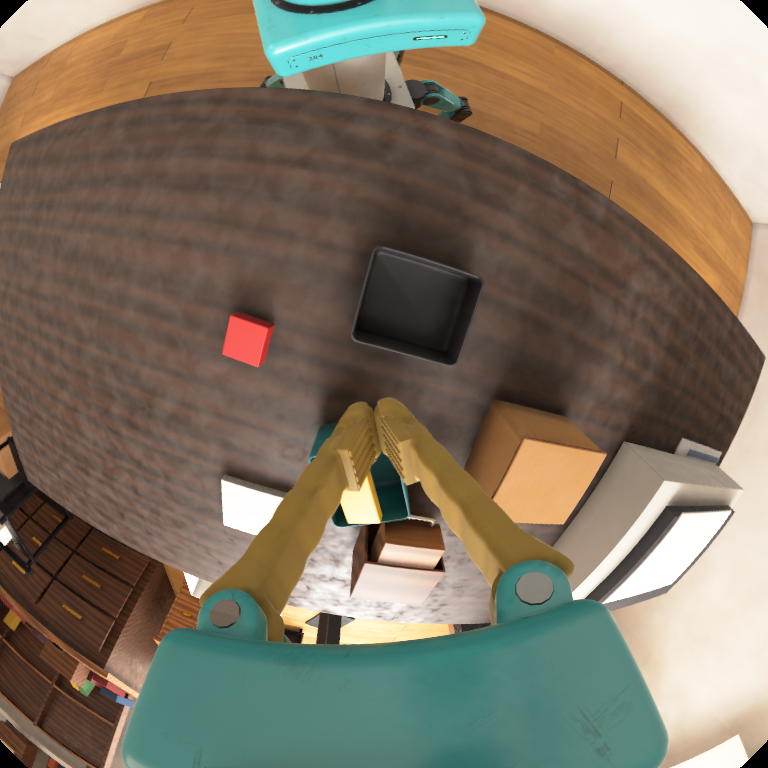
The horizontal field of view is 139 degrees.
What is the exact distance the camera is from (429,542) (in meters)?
0.46

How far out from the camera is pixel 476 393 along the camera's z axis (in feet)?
1.55

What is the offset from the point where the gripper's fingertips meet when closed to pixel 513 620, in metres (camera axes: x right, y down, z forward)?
(0.028, 0.022, -0.130)

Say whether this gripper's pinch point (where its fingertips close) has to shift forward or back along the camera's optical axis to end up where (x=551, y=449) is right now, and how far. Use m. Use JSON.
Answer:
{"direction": "forward", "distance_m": 0.190}

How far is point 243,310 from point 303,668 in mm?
453

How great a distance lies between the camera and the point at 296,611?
190.1 cm

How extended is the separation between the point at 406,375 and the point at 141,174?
21.92 inches

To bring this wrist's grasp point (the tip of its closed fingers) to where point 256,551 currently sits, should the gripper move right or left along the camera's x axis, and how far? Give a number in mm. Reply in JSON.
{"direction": "left", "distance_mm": 36}

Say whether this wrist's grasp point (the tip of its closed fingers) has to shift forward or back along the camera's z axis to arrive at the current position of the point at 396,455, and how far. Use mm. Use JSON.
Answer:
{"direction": "back", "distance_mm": 33}

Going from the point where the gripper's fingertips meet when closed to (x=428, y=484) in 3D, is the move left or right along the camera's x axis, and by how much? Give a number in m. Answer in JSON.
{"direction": "right", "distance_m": 0.021}

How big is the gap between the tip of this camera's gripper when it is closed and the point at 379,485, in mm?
383

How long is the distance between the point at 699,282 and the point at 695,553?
27.22 inches

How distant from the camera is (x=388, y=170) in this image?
0.35 meters

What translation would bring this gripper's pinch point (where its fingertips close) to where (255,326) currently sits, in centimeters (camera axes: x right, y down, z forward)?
(-17.0, -10.1, 22.3)

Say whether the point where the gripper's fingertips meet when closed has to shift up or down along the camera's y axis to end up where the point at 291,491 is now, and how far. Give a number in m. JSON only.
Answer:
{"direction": "down", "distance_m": 0.018}

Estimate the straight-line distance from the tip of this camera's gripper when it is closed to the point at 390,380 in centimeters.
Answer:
28.9

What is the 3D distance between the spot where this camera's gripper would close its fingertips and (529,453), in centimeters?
27.5

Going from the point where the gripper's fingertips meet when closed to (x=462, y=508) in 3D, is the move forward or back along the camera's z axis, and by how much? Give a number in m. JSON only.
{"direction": "back", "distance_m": 0.082}

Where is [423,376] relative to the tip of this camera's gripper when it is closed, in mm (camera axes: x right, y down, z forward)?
(61, -34, 286)

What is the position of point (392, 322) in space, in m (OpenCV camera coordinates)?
(0.012, -0.085, 0.429)
